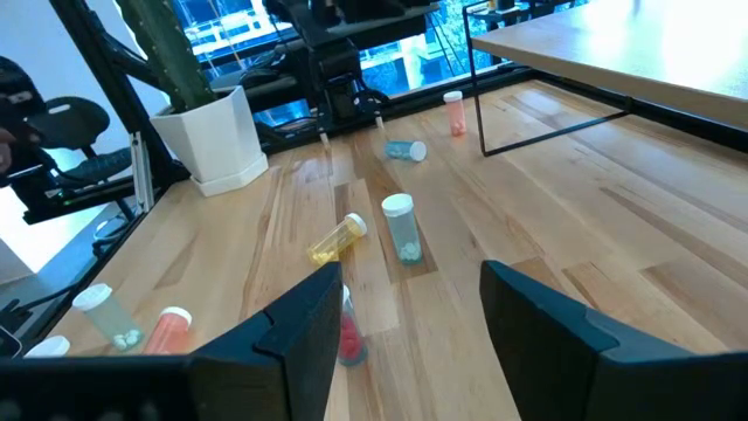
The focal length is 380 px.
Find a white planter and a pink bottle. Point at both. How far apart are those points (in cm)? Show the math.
White planter: at (208, 133), depth: about 55.5 cm
Pink bottle: at (452, 97), depth: about 57.3 cm
Offset across the image: about 36.7 cm
Depth offset = 57.3 - 55.5 = 1.8 cm
Total distance = sqrt(offset across the image^2 + depth offset^2) = sqrt(36.7^2 + 1.8^2) = 36.7 cm
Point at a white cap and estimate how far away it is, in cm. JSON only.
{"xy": [97, 292], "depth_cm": 31.9}
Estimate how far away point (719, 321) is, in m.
0.227
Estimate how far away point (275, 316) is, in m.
0.072
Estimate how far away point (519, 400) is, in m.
0.084
